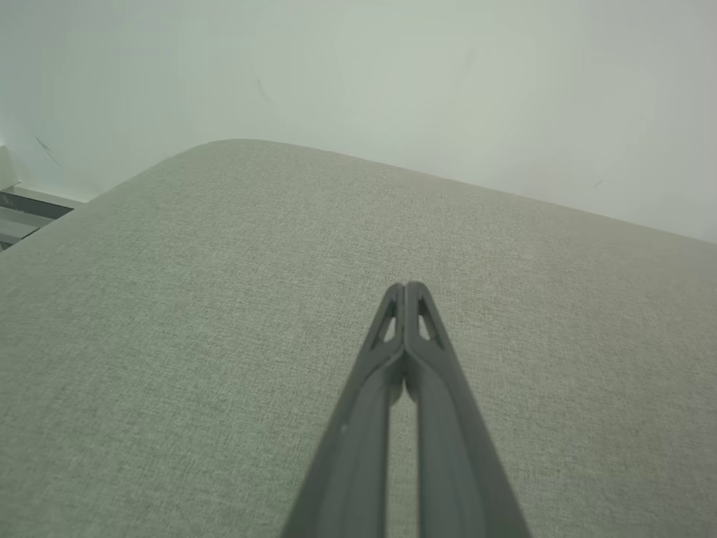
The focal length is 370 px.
Q: Which one is closer to the lens, the spot at (613,423) or the spot at (550,290), in this image?
A: The spot at (613,423).
Q: Estimate how far from the lens the spot at (411,80) is.
A: About 57.0cm.
Q: What depth would a depth sensor at the camera report for the spot at (373,291)?
A: About 25.7cm.
